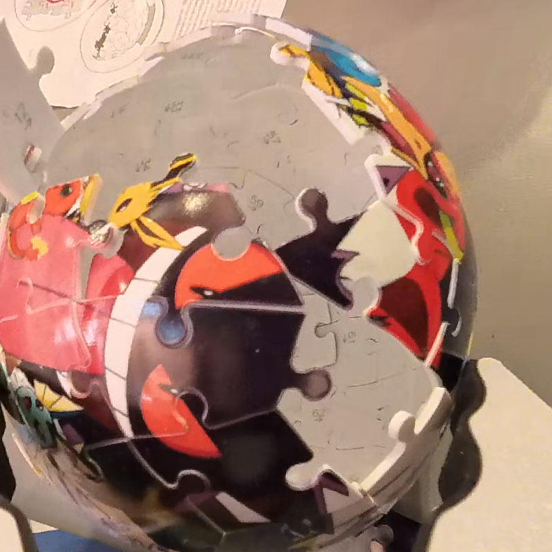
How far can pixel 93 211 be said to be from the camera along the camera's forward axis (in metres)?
0.103

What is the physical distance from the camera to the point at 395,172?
0.111 metres

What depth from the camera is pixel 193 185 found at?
0.331 ft

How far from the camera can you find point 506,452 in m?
0.091

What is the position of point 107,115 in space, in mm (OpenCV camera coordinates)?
(-34, -29, 115)

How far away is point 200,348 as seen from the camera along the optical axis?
0.302 ft

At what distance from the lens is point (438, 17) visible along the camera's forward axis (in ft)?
0.851

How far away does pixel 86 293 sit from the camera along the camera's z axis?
97 millimetres

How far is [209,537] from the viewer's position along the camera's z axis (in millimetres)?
102

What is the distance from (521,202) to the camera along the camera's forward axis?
0.218m
